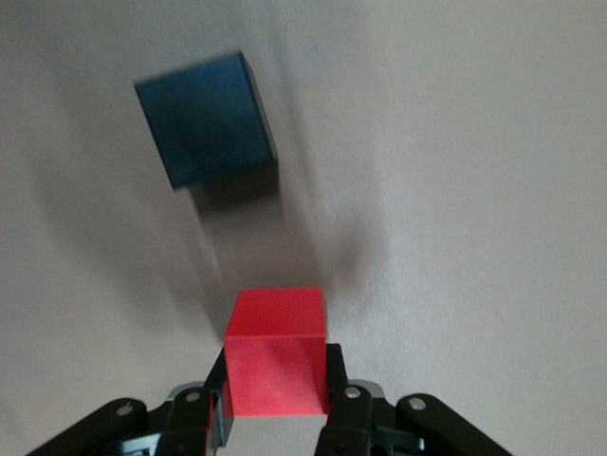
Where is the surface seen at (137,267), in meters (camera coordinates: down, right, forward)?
(0.017, -0.074, 0.161)

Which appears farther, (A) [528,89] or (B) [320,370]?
(A) [528,89]

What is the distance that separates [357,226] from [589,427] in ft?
0.537

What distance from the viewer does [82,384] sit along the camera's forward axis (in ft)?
0.559

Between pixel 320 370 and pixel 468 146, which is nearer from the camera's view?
pixel 320 370

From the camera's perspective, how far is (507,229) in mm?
159

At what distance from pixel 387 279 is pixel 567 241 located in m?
0.082

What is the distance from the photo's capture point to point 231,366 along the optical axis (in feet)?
0.406

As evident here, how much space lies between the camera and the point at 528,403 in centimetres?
18.2

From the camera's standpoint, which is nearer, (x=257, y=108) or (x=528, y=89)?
(x=257, y=108)

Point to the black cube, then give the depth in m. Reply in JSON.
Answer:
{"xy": [206, 119], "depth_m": 0.119}

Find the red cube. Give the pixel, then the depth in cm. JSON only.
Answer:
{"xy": [277, 351], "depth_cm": 12.2}

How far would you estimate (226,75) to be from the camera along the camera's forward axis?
0.382 feet

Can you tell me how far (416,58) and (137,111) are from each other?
0.112 meters

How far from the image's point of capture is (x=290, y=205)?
0.156 meters

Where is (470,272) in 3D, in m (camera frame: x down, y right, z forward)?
(0.019, 0.074, 0.164)

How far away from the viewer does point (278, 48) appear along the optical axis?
14.1 centimetres

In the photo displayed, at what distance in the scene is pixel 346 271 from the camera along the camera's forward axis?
16.2 cm

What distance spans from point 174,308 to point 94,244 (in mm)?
44
